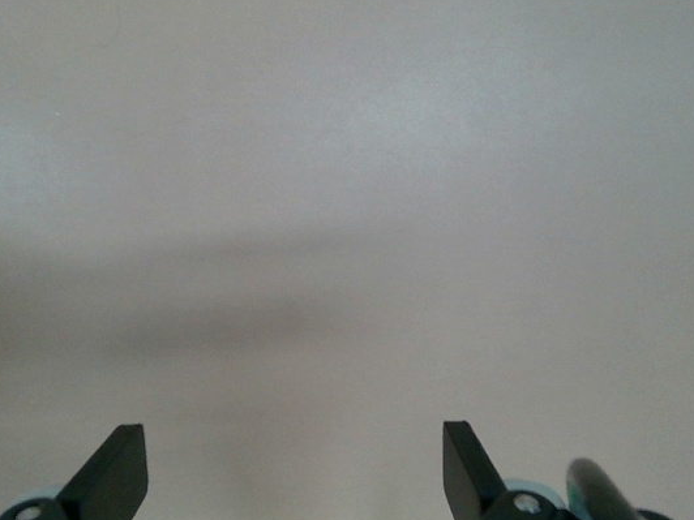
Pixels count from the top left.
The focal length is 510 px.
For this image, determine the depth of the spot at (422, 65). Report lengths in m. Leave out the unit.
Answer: 0.580
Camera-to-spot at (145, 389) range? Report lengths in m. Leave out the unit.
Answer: 0.648
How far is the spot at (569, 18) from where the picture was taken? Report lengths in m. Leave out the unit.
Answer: 0.571
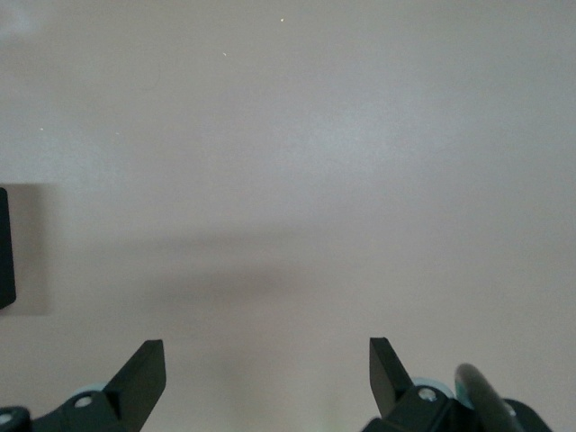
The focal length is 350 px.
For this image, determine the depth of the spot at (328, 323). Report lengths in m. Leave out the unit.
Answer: 0.659
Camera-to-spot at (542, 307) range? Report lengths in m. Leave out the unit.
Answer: 0.641
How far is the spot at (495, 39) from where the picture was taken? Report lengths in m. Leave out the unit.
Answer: 0.592
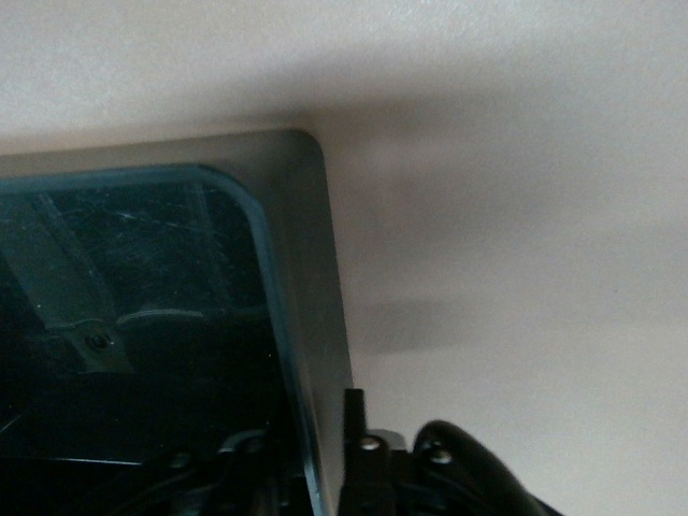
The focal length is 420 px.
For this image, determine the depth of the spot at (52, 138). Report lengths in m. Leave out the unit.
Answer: 0.189
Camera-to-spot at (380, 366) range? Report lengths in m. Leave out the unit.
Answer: 0.220
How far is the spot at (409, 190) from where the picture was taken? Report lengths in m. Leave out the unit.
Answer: 0.176
